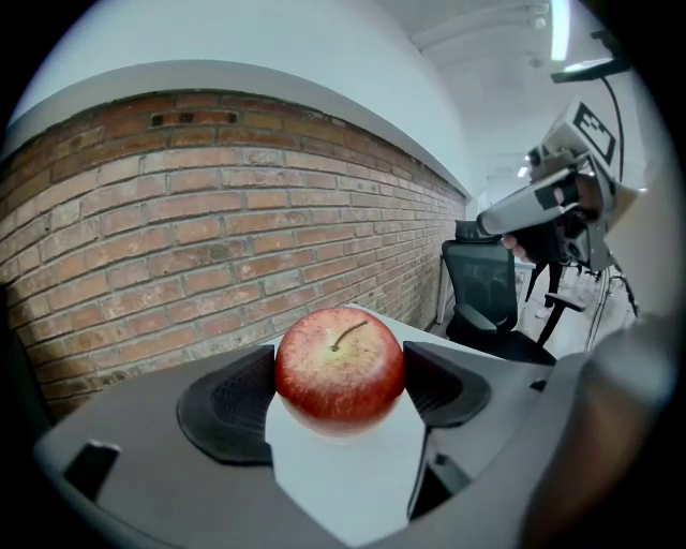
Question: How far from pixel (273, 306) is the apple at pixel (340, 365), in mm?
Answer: 418 millimetres

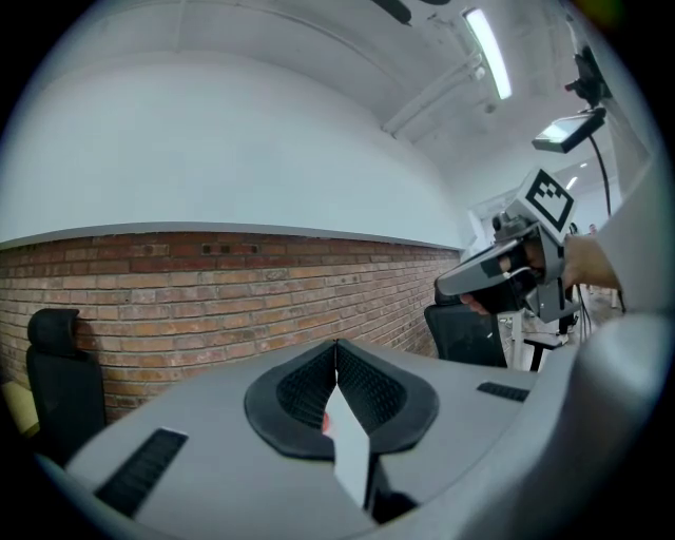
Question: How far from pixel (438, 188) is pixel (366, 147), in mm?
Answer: 1606 millimetres

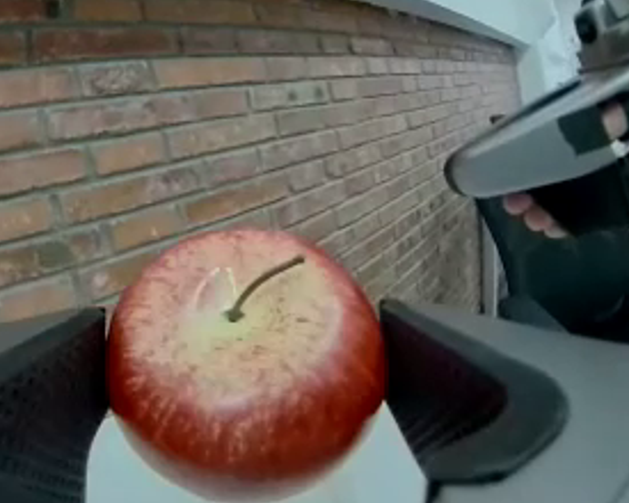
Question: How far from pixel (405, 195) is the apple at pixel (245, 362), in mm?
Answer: 1026 millimetres

